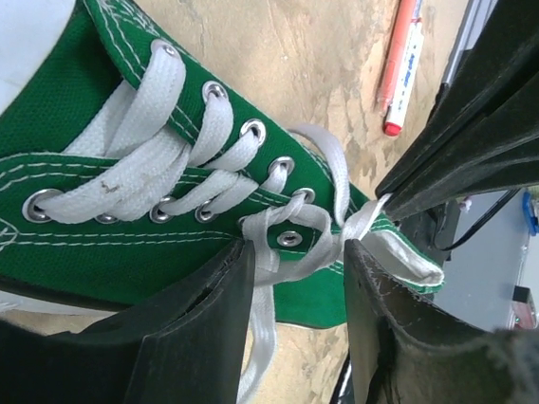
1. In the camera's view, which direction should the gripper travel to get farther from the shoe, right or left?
right
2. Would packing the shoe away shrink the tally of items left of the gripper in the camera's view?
yes
